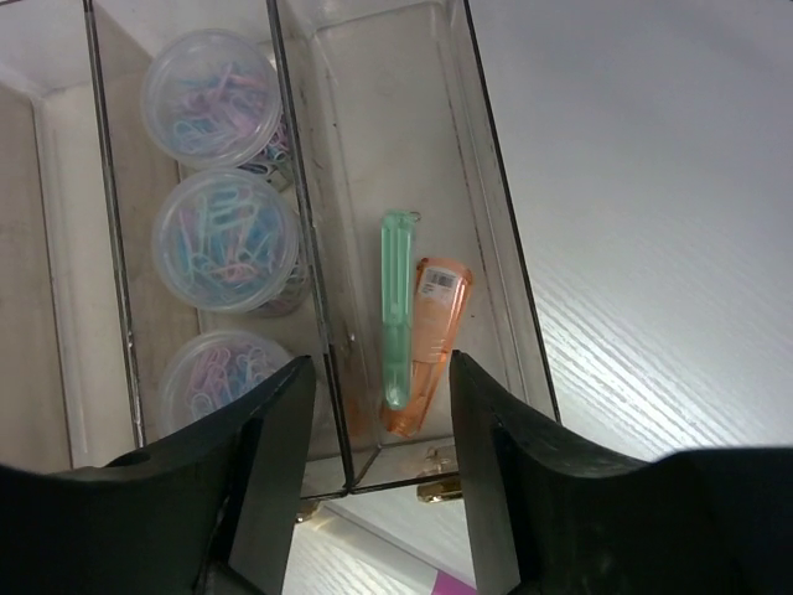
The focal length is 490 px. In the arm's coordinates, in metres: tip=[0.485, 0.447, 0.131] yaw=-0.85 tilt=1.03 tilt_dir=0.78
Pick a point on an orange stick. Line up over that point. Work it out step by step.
Orange stick: at (430, 341)
Going straight down, the gripper lands at: (400, 368)
Offset right in the picture ≈ 0.013 m
Offset up in the picture ≈ 0.012 m
Picture right, in the arm's axes = (cos(yaw), sin(yaw)) = (cos(-0.85), sin(-0.85)) = (0.660, -0.751)
Picture up, in the arm's axes = (-sin(yaw), cos(yaw)) = (0.751, 0.660)
Move = offset right * picture right + offset up * picture up = 0.013 * (0.660, -0.751) + 0.012 * (0.751, 0.660) = (0.018, -0.002) m
Target = tip + move = (0.485, 0.447) + (0.018, -0.002) = (0.503, 0.445) m
Distance to move = sqrt(0.018^2 + (-0.002)^2) = 0.018 m
Lined up before the move (within 0.02 m)? 0.018 < 0.02, so yes
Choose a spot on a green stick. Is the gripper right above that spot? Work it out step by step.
Green stick: at (394, 310)
Going straight down, the gripper lands at: (400, 368)
Offset right in the picture ≈ -0.001 m
Offset up in the picture ≈ 0.023 m
Picture right, in the arm's axes = (cos(yaw), sin(yaw)) = (cos(-0.85), sin(-0.85)) = (0.660, -0.751)
Picture up, in the arm's axes = (-sin(yaw), cos(yaw)) = (0.751, 0.660)
Move = offset right * picture right + offset up * picture up = -0.001 * (0.660, -0.751) + 0.023 * (0.751, 0.660) = (0.017, 0.016) m
Target = tip + move = (0.485, 0.447) + (0.017, 0.016) = (0.502, 0.463) m
Distance to move = sqrt(0.017^2 + 0.016^2) = 0.023 m
Lined up (within 0.02 m)? 0.023 >= 0.02, so no
